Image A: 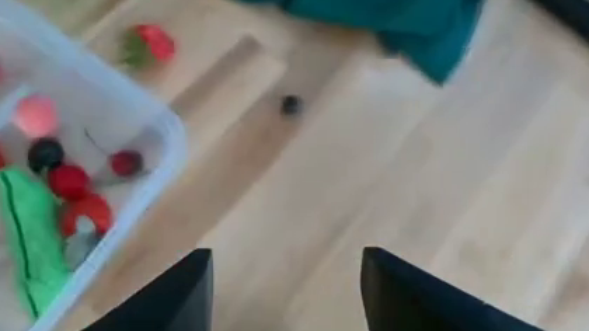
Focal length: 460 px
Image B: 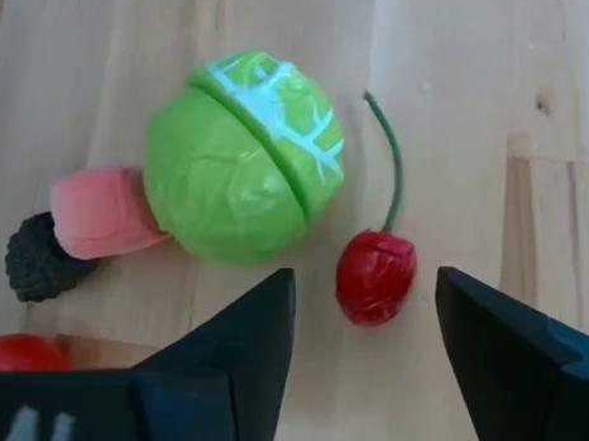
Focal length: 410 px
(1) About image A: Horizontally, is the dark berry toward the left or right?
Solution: left
